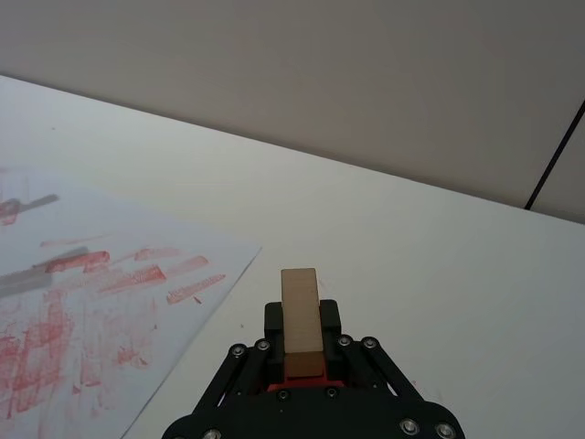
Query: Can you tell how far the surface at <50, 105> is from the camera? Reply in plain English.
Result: The distance from the camera to the surface at <50, 105> is 0.465 m.
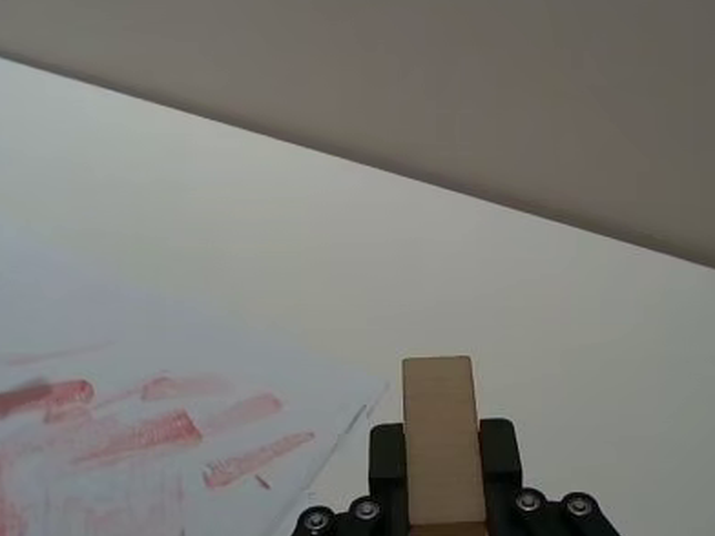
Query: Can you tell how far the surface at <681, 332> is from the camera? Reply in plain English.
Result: The distance from the camera to the surface at <681, 332> is 0.323 m.
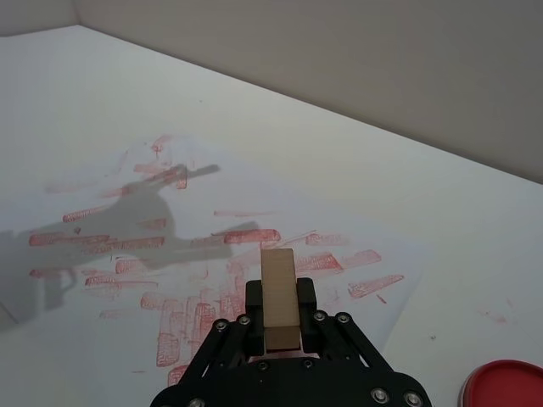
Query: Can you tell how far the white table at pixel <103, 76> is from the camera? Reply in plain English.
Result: The distance from the camera to the white table at pixel <103, 76> is 0.475 m.
